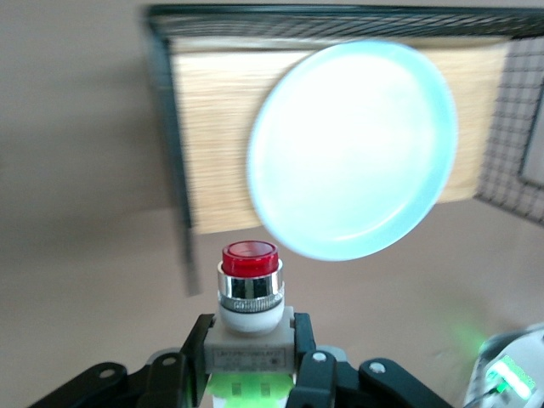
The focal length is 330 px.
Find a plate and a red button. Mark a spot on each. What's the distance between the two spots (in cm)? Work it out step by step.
Plate: pixel (354, 138), depth ≈ 28.7 cm
Red button: pixel (246, 258), depth ≈ 12.7 cm
Offset across the image ≈ 11.3 cm
Depth offset = 28.7 − 12.7 = 16.0 cm
Distance = √(offset across the image² + depth offset²) = √(11.3² + 16.0²) = 19.6 cm
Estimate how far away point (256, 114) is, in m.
0.258
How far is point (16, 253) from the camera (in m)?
0.410
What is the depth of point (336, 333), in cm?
60.5
